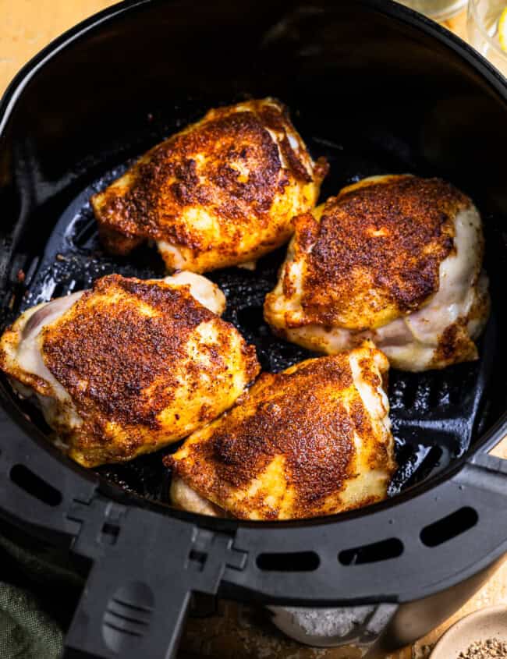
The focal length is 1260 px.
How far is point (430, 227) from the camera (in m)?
0.62
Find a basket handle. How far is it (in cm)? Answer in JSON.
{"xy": [140, 581], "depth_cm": 46.7}
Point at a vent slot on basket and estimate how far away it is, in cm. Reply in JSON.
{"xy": [372, 552], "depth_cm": 52.5}
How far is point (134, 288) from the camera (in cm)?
59.9
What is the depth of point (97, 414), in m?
0.58
